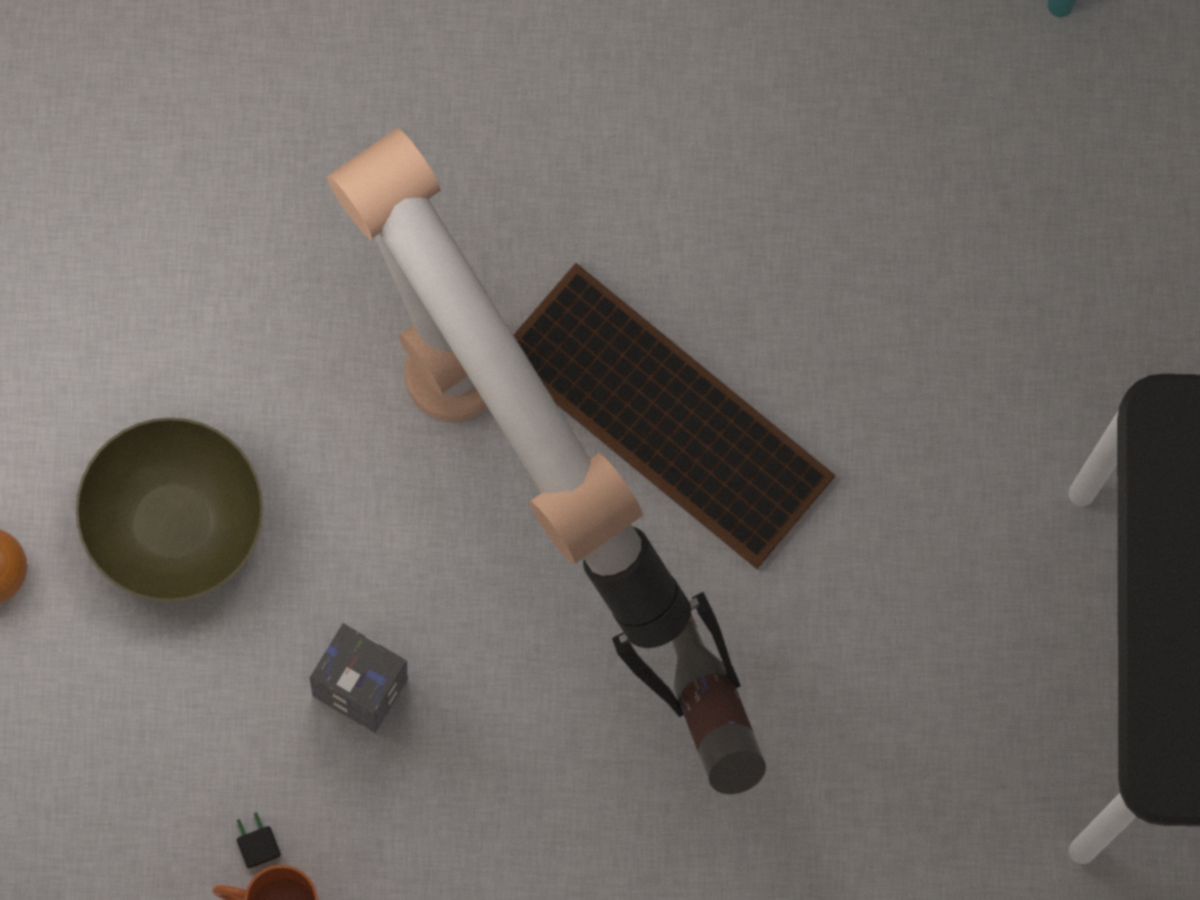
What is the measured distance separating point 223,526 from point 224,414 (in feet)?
0.401

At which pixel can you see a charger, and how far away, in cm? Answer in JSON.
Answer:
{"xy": [257, 844], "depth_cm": 523.4}

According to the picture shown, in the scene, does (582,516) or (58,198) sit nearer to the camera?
(582,516)

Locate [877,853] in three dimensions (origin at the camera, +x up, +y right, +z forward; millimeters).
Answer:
(-421, 289, 5267)

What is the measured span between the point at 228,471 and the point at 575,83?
566 millimetres

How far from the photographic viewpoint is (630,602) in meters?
5.010

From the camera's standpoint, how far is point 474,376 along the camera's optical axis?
4.933m

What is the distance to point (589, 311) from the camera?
5.360m

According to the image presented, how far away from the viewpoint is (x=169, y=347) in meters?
5.352

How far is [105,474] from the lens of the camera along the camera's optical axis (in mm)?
5287

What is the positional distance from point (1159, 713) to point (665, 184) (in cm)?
90.8

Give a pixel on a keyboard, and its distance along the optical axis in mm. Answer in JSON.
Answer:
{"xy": [670, 417], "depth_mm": 5339}

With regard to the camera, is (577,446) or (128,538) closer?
(577,446)

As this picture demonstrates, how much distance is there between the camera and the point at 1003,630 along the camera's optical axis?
531.8 centimetres

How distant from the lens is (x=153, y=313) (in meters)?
5.359

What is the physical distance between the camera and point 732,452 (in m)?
5.331

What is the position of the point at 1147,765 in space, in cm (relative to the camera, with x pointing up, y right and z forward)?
(-30.1, 52.3, 482.9)

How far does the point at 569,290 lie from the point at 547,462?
469 millimetres
